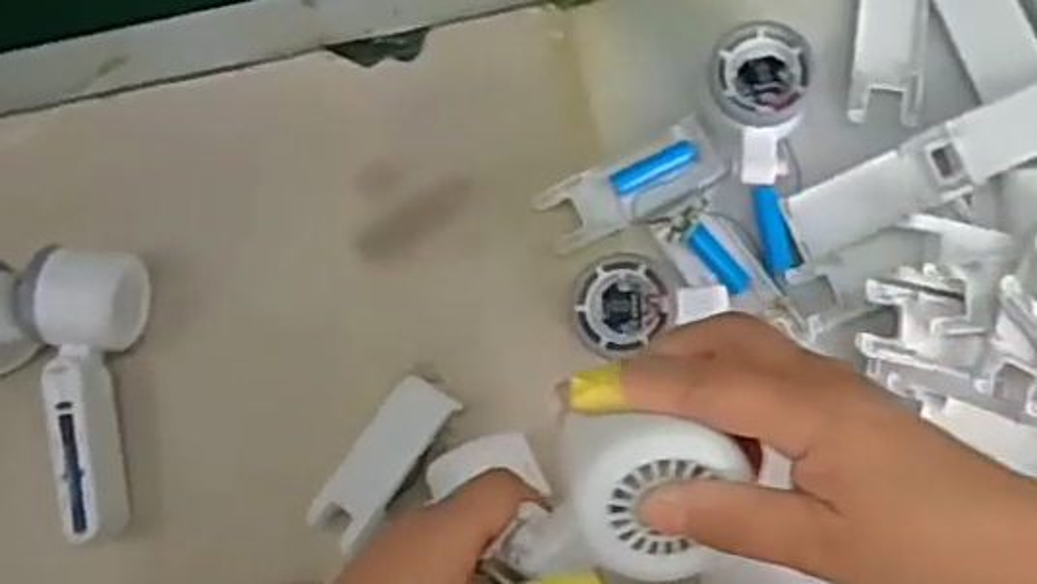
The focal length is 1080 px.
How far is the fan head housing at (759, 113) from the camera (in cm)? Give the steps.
Edge pixels: (757, 21), (757, 186)
Physical size ≈ 9.4 cm
Apparent size = 186 − 21 = 165 px
Depth = focal length × physical size / apparent size = 1080 × 9.4 / 165 = 61.5 cm
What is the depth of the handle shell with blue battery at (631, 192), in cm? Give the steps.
Edge pixels: (560, 248), (725, 163)
Physical size ≈ 10.9 cm
Apparent size = √((725 − 560)² + (248 − 163)²) = 186 px
Depth = focal length × physical size / apparent size = 1080 × 10.9 / 186 = 63.3 cm
